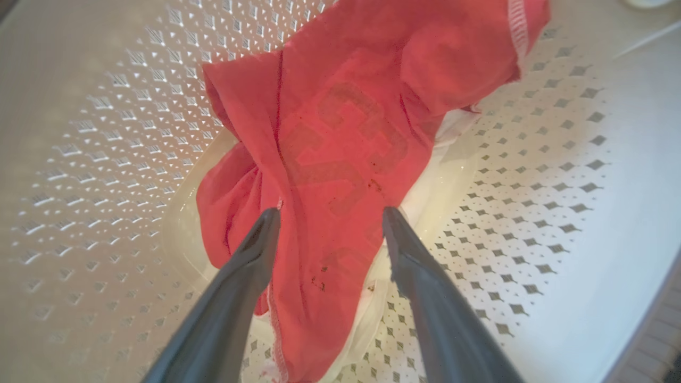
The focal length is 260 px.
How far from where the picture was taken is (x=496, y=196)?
0.18 metres

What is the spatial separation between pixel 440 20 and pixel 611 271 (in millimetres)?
143

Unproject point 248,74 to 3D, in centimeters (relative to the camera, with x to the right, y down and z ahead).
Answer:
(-5.6, -6.8, 16.1)

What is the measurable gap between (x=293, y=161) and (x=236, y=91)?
55 mm

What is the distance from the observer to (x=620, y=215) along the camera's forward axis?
0.11 meters

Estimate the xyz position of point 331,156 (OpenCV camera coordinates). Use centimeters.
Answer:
(-0.5, -1.9, 17.7)

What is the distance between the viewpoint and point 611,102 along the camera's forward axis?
4.64 inches

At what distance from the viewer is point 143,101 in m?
0.13

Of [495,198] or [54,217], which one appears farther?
[495,198]

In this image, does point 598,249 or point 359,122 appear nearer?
point 598,249

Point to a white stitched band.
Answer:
[517,27]

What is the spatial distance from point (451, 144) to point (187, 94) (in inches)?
7.49

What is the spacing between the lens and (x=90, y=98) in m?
0.10

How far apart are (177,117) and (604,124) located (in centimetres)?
23.1

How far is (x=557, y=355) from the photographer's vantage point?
104 millimetres

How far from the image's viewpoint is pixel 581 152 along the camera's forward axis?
0.444 feet

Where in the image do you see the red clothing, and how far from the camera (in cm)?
(341, 138), 17.8 cm

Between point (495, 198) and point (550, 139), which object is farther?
point (495, 198)

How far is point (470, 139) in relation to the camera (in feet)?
0.66

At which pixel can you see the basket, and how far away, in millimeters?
[532,213], 152 millimeters
